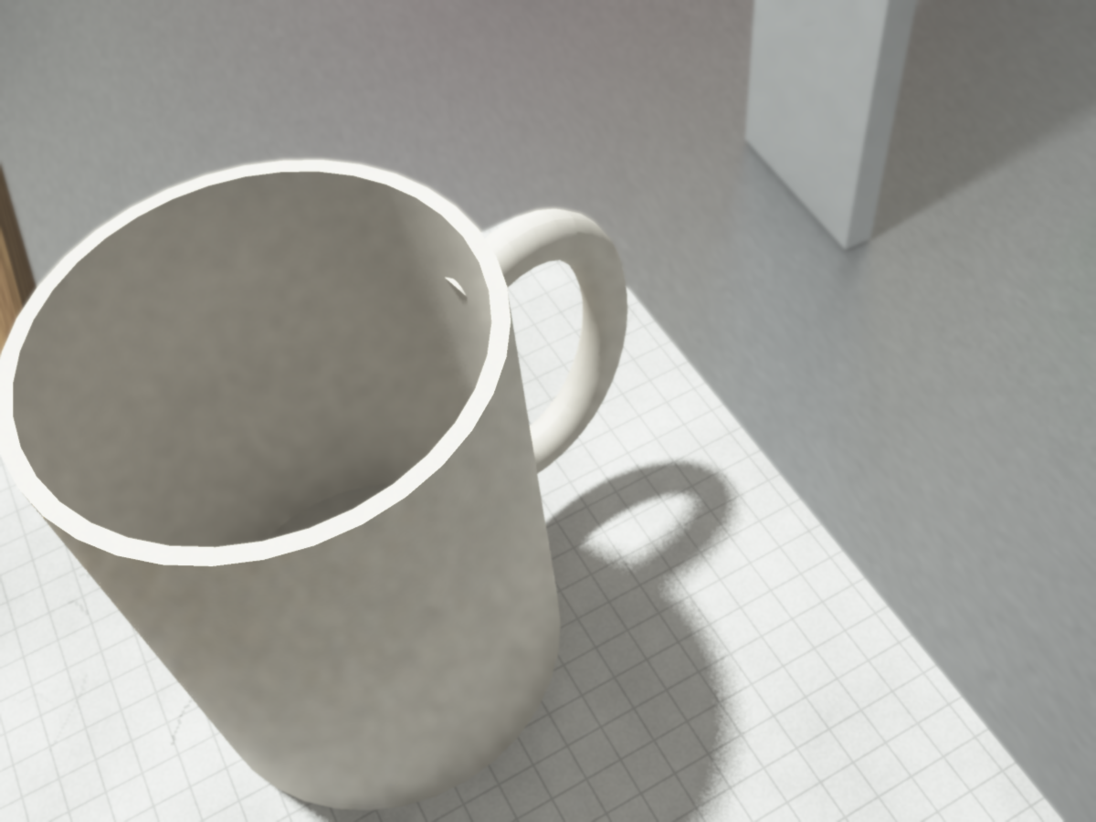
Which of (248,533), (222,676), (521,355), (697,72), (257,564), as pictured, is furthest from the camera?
(697,72)

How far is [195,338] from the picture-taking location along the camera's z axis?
0.236 metres

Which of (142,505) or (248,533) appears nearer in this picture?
(142,505)

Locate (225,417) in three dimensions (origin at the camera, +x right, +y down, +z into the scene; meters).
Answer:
(-0.069, 0.001, 0.255)

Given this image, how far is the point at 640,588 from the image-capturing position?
0.278 metres

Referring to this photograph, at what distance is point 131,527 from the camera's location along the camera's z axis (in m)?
0.232

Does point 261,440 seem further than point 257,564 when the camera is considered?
Yes

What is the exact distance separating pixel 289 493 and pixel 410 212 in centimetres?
10.1

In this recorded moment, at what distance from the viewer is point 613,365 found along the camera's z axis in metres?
0.264

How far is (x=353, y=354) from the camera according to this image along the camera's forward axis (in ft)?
0.837

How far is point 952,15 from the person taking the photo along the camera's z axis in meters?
1.859

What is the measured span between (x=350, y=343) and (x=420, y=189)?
2.16 inches

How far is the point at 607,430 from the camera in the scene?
0.306 m

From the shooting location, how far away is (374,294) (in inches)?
9.35

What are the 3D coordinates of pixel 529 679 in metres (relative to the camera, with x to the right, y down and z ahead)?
(-0.004, 0.056, 0.249)

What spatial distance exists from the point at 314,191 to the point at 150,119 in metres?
1.803
